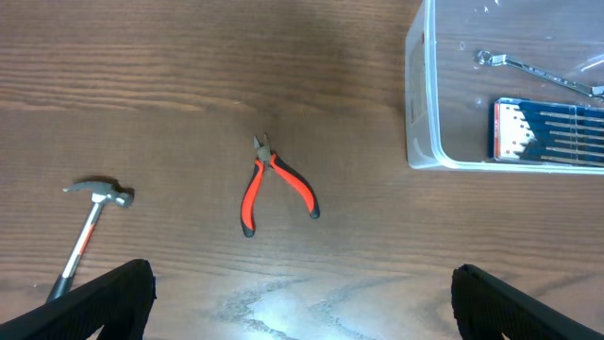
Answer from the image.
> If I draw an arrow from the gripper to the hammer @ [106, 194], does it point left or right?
Left
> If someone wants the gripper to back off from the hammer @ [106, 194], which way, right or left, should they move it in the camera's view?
Right
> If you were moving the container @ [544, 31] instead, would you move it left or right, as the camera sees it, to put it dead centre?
Left
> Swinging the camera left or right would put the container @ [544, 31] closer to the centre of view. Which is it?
Right
